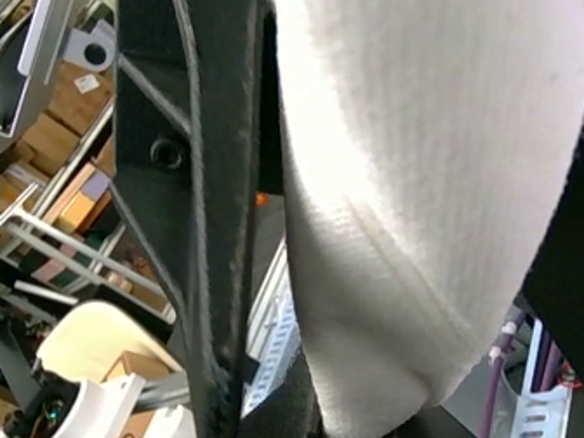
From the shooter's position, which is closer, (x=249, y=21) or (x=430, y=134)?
(x=430, y=134)

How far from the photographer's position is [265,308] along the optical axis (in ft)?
2.785

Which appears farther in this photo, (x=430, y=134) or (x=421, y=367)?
(x=421, y=367)

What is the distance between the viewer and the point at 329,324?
8.4 centimetres

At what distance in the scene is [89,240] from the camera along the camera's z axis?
3.680m

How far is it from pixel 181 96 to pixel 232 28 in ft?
0.132

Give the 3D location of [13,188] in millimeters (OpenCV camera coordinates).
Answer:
(-1390, -146, 3588)

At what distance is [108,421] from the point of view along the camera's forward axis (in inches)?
34.69

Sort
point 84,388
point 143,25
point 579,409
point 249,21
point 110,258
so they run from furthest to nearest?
point 110,258 > point 84,388 > point 579,409 > point 143,25 > point 249,21

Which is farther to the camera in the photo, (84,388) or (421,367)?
(84,388)

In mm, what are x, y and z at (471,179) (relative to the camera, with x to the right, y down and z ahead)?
(18, -4, 67)

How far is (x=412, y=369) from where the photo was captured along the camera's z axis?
0.085 meters

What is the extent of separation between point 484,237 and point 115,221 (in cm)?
383.6

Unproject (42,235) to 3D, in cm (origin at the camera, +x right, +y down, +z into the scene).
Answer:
(-124.4, 8.9, 356.2)

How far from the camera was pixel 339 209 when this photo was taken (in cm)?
7.3

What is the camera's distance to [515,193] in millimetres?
69

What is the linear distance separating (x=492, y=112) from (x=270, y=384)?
2.239ft

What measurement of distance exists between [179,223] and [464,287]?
0.059m

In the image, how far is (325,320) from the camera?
0.084m

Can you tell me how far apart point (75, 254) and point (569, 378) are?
135.74 inches

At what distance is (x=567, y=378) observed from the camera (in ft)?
1.371

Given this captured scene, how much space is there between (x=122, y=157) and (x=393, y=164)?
8.1cm

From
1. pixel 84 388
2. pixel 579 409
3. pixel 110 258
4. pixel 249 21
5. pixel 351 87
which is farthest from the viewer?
pixel 110 258
